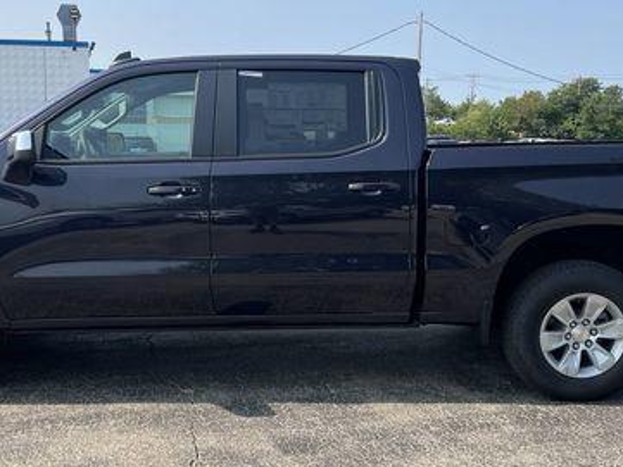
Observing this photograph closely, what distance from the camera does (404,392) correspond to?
4.62 meters

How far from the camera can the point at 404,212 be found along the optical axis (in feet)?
14.1

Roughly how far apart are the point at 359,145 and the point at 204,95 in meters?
0.95

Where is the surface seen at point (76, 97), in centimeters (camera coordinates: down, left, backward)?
(-78, 134, -424)

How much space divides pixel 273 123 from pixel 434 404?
6.22 ft

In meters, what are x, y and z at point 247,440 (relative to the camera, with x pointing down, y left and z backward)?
(1.07, 0.33, -3.85)

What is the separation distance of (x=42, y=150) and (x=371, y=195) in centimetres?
189

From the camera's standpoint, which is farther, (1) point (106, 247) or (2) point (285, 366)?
(2) point (285, 366)

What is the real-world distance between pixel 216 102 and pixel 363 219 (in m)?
1.08

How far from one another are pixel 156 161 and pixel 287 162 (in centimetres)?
75

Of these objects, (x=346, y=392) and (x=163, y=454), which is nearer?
(x=163, y=454)

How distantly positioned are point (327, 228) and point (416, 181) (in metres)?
0.58

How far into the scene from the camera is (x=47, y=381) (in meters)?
4.69

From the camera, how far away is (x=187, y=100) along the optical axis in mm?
4342

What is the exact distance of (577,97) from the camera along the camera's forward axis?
2980 inches

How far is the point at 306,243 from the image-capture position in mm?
4276

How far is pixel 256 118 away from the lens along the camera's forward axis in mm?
4343

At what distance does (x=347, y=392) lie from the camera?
4.58m

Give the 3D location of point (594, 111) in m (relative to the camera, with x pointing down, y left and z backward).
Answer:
(-11.10, -25.59, -69.34)

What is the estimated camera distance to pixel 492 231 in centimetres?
431

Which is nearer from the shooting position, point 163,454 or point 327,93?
point 163,454
